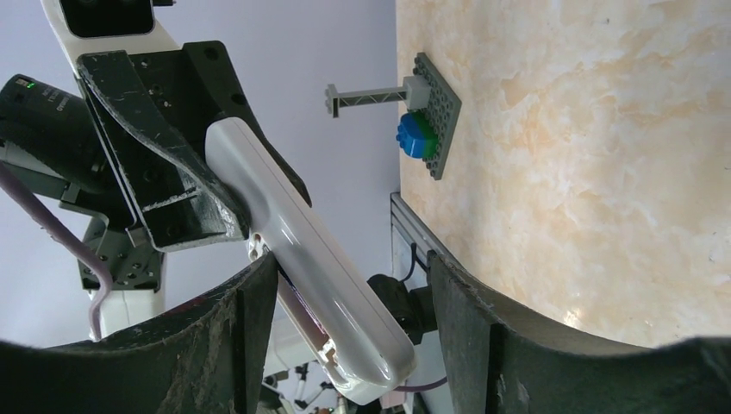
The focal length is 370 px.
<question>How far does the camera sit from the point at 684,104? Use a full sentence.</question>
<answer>The camera is separated from the point at 684,104 by 20.3 cm.</answer>
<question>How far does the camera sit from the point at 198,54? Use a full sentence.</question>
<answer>The camera is separated from the point at 198,54 by 19.9 cm.</answer>
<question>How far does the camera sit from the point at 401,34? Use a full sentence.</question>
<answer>The camera is separated from the point at 401,34 by 59.0 cm.</answer>
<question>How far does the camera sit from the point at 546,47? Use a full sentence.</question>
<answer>The camera is separated from the point at 546,47 by 29.4 cm.</answer>
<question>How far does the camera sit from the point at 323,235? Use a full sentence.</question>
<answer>The camera is separated from the point at 323,235 by 14.3 cm.</answer>
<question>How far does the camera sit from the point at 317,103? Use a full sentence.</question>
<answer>The camera is separated from the point at 317,103 by 67.1 cm.</answer>
